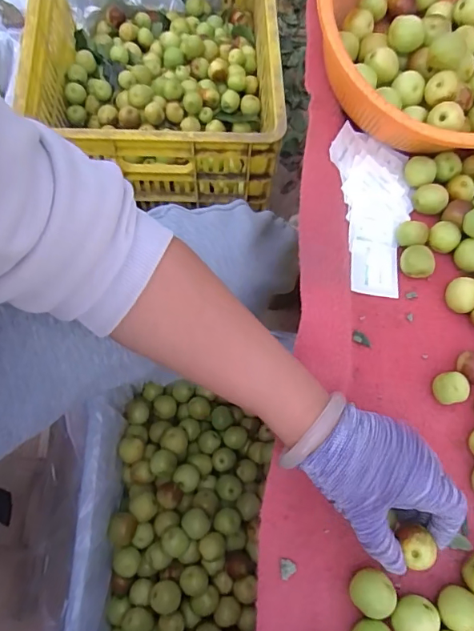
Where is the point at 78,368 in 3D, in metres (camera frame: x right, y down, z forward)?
(-0.138, 0.048, 0.417)

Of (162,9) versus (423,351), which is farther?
(162,9)

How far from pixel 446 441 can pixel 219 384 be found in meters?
0.223

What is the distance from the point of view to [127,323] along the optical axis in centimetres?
34.9

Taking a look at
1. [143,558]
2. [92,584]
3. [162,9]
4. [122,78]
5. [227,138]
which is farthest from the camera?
[162,9]

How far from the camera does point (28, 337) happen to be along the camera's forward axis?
15.41 inches

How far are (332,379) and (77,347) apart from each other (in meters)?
0.220

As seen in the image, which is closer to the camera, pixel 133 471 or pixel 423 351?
pixel 423 351

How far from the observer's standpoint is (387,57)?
0.493 meters

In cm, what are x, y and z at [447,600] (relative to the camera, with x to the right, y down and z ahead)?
(16.4, 22.4, 35.9)

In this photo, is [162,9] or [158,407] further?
[162,9]

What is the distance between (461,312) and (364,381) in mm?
122

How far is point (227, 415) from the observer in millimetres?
659

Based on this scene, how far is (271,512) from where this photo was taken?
40.0 cm

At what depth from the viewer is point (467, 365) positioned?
1.405 feet

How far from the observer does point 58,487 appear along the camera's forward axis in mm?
578

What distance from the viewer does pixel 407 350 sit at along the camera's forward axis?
45.2cm

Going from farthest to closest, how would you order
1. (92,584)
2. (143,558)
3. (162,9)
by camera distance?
(162,9)
(143,558)
(92,584)

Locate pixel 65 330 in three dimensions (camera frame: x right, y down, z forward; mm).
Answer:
(-140, 14, 394)

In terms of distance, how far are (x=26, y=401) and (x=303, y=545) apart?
273 mm

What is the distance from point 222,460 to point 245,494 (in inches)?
2.07

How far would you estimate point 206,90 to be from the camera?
823 millimetres

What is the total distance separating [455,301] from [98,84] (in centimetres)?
67.6
